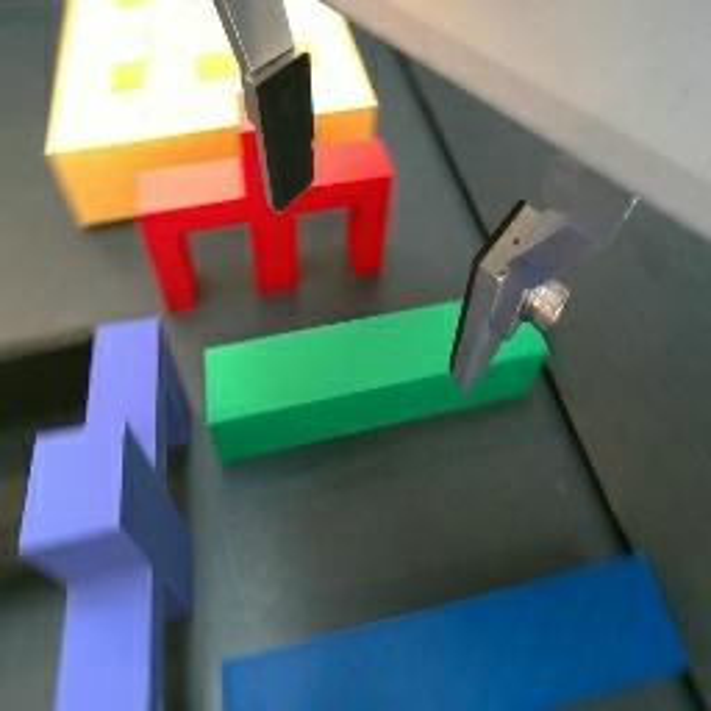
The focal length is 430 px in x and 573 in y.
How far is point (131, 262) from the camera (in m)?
0.32
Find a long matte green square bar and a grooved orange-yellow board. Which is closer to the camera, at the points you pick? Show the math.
Long matte green square bar: pixel (273, 392), depth ≈ 23.5 cm
Grooved orange-yellow board: pixel (143, 84), depth ≈ 32.5 cm
Compare the depths: 23.5 < 32.5
Closer: long matte green square bar
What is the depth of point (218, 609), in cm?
21.9
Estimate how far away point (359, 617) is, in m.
0.22
